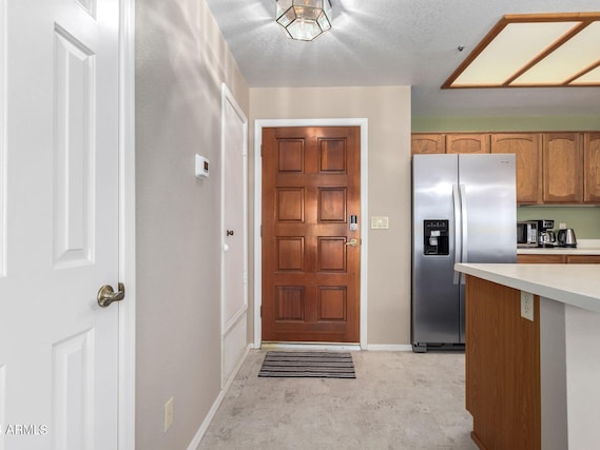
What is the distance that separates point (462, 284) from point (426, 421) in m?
1.35

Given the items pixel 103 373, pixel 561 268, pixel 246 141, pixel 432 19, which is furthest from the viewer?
pixel 246 141

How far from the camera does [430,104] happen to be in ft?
11.4

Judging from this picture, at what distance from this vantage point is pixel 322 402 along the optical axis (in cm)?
213

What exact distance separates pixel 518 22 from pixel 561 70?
1.02m

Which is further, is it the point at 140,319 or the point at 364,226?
the point at 364,226

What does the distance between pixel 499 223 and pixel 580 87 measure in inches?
60.4

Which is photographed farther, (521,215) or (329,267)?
(521,215)

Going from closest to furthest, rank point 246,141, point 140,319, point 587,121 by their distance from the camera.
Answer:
1. point 140,319
2. point 246,141
3. point 587,121

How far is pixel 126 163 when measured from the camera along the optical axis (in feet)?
3.62

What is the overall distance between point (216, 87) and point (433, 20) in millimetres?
1463

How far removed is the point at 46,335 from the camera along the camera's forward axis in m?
0.80

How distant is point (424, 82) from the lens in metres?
2.95

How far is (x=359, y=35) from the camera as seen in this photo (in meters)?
2.22

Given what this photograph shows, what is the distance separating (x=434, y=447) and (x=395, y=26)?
252 cm

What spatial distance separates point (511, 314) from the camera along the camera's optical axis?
4.21 feet

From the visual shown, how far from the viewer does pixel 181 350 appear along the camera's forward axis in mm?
1567

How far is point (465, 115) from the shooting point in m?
3.77

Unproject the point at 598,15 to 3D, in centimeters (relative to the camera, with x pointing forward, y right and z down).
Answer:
(191, 182, -128)

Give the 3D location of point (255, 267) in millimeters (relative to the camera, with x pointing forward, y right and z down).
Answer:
(3115, -420, 404)

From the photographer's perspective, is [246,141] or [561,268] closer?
[561,268]

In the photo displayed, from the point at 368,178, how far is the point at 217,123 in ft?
5.02

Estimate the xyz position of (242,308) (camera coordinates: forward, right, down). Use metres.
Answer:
(2.75, -0.49, 0.70)
